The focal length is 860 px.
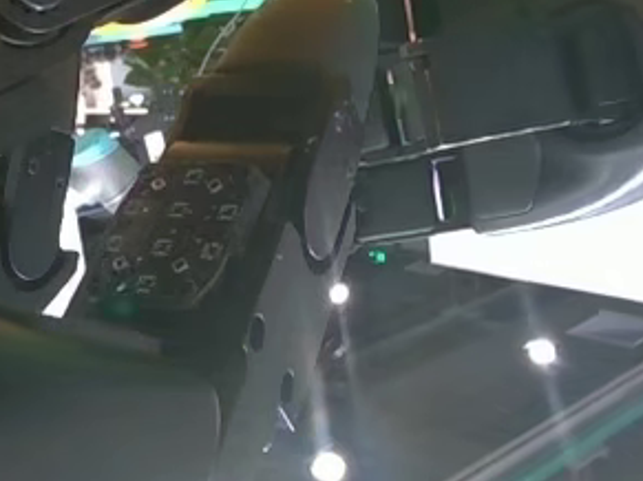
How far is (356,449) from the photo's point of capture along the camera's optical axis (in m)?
4.391

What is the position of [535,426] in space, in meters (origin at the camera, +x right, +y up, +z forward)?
(0.993, -0.868, 4.285)

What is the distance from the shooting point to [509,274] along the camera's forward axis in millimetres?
2874

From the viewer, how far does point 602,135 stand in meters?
0.230

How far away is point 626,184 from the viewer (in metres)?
0.236

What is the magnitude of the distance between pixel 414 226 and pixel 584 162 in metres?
0.057

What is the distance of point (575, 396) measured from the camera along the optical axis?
14.695 feet

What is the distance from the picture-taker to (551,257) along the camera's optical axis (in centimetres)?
274.2

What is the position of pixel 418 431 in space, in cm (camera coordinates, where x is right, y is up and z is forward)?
(46.4, -93.2, 442.9)

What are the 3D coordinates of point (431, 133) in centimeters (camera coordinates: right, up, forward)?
(2.6, 2.6, 21.2)

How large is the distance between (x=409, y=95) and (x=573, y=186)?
0.058 meters

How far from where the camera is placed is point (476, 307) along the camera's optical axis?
5.514 m

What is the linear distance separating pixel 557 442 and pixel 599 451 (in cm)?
18.4

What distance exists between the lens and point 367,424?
458.8cm

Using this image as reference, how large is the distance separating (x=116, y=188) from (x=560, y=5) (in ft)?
4.911

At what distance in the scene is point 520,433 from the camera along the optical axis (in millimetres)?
4254
